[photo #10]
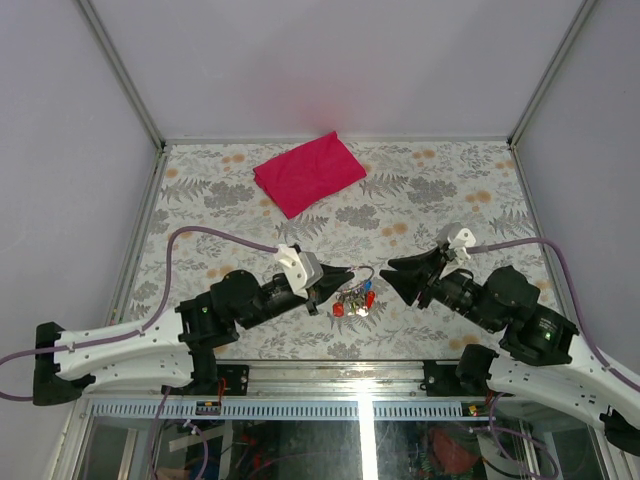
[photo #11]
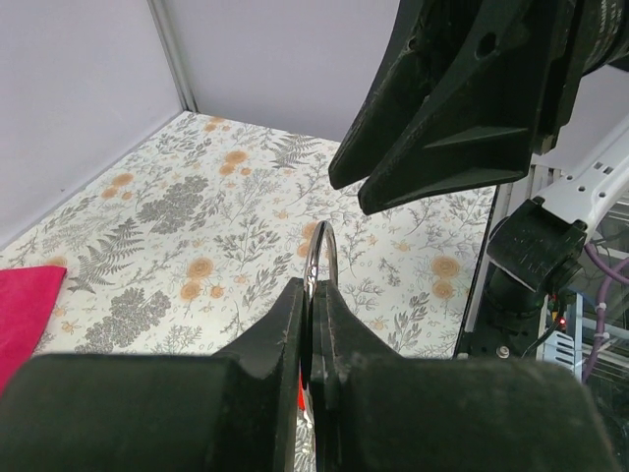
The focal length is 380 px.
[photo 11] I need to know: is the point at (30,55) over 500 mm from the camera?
yes
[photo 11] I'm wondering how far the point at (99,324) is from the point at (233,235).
225 mm
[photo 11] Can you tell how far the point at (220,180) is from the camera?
712 mm
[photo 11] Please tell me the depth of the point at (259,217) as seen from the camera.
637 mm
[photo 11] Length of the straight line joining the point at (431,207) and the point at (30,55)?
698 mm
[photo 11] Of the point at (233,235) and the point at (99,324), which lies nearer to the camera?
the point at (99,324)
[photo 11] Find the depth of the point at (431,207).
627 mm
